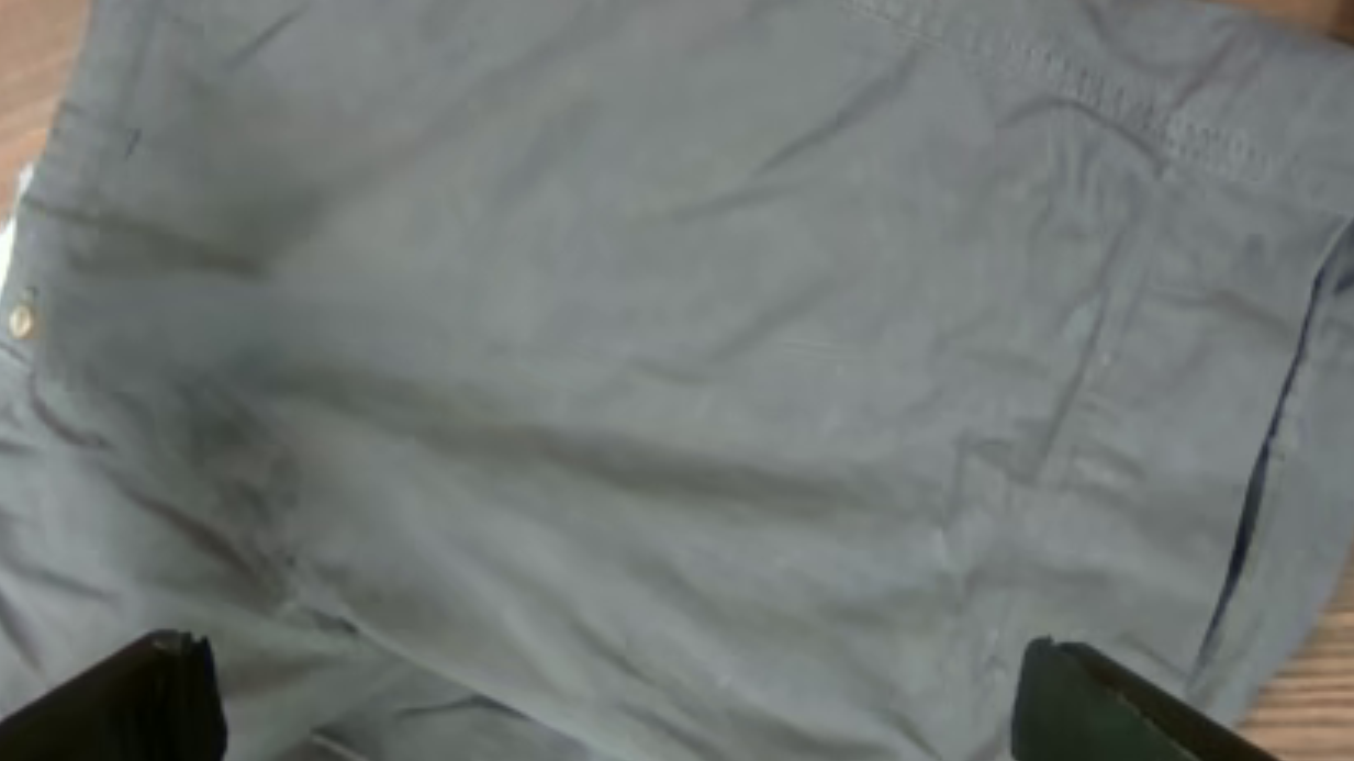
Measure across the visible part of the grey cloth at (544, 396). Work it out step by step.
Physical size ≈ 49.0 cm
Edge pixels: (18, 238), (1305, 625)
Apparent size = √((1305 - 18)² + (625 - 238)²) = 1344 px
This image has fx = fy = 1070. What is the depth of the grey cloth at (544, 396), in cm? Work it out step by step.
Distance from the camera = focal length × physical size / apparent size = 1070 × 49.0 / 1344 = 39.0 cm
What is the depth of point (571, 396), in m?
0.37
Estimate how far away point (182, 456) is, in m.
0.42
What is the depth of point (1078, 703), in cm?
8.3
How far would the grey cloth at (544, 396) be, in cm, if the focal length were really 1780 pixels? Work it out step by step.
Distance from the camera = focal length × physical size / apparent size = 1780 × 49.0 / 1344 = 64.9 cm
